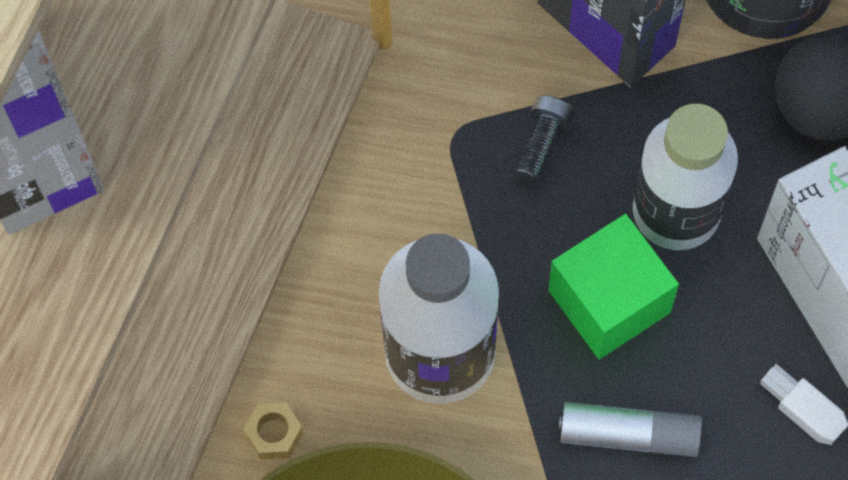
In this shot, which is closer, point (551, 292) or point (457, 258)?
point (457, 258)

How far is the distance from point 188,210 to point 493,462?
0.691 ft

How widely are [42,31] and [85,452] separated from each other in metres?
0.272

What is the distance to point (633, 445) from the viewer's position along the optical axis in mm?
1117

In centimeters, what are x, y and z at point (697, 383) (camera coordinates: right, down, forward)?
(14.2, 7.4, 114.4)

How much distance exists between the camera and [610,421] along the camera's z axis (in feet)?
3.660

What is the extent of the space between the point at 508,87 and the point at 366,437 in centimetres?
21.0

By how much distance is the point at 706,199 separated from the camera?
43.43 inches

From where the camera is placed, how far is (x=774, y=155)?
3.894ft

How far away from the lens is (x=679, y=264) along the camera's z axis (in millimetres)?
1166

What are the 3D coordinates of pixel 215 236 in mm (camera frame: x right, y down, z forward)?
(-110, -2, 1167)

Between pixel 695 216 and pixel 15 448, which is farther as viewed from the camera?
pixel 695 216

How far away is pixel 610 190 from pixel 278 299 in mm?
186

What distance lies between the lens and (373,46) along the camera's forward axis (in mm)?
1204

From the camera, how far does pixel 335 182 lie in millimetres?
1186

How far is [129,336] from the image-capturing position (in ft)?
3.769

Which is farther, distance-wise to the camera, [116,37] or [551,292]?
[551,292]
